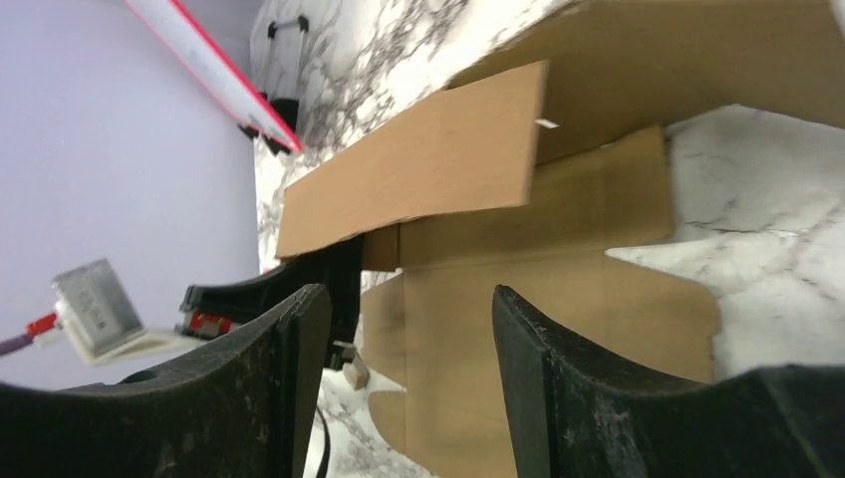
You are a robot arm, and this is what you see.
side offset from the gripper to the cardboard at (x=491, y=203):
2.4 centimetres to the right.
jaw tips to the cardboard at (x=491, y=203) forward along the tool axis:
0.6 centimetres.
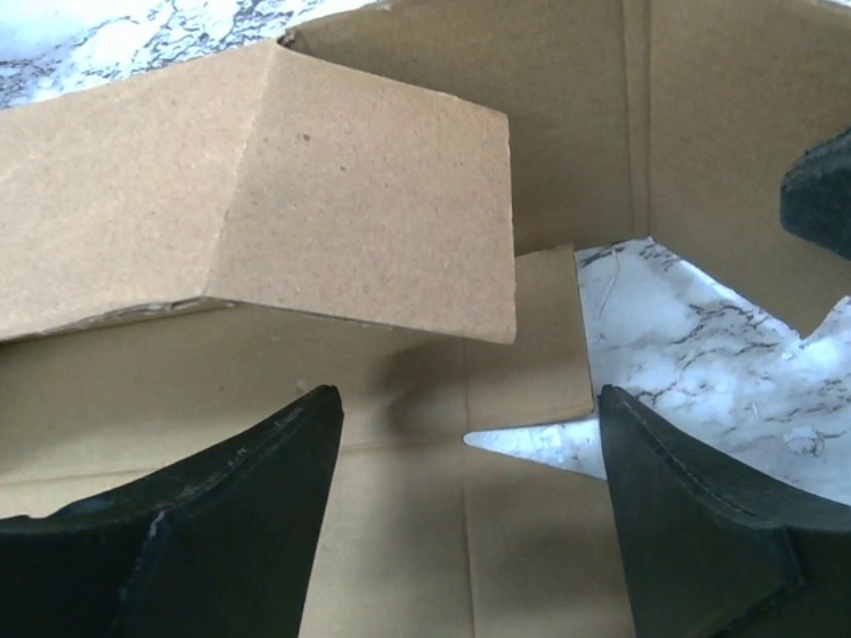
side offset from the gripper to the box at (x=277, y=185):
2.3 centimetres to the left.
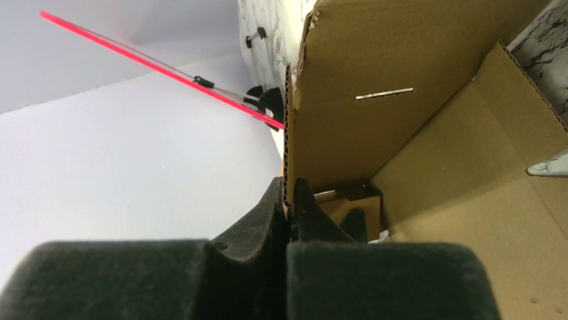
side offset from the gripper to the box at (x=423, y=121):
7.4 centimetres to the right.
